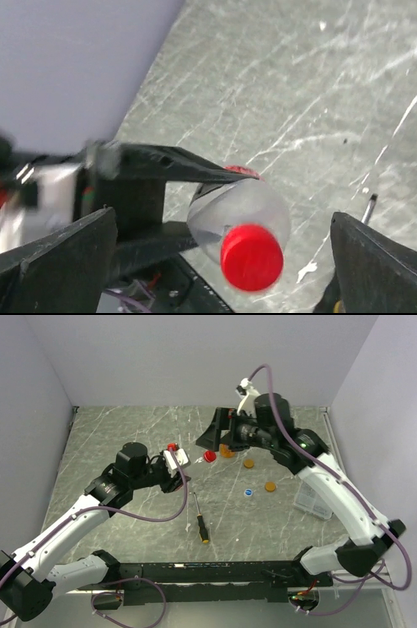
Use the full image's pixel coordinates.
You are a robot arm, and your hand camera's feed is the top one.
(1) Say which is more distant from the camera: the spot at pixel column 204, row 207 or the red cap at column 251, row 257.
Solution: the spot at pixel column 204, row 207
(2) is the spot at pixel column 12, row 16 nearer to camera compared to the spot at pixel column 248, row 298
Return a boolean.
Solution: false
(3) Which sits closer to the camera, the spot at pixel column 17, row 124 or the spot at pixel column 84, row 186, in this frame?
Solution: the spot at pixel column 84, row 186
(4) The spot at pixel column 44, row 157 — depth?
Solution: 28.0 cm
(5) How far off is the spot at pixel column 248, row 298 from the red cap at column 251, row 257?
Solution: 39.3 cm
